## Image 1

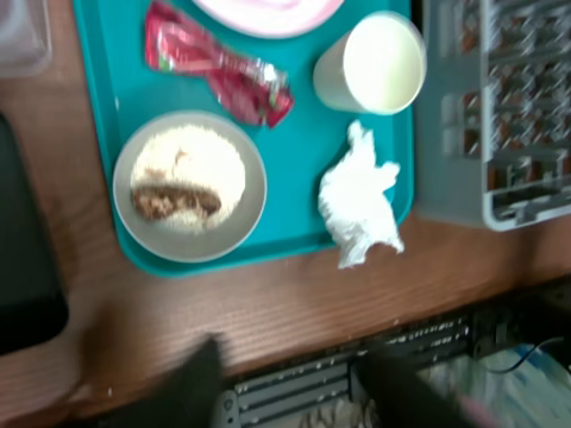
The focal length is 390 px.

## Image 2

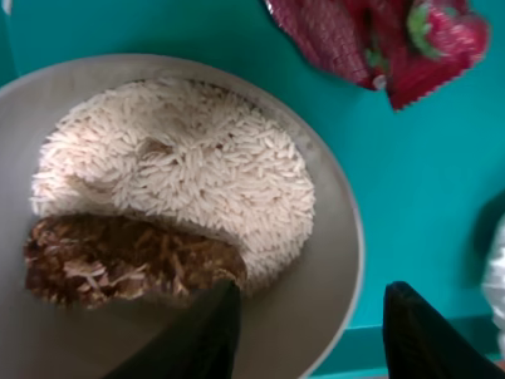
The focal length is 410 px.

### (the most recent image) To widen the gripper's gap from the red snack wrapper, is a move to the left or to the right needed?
Left.

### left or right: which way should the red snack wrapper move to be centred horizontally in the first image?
Right.

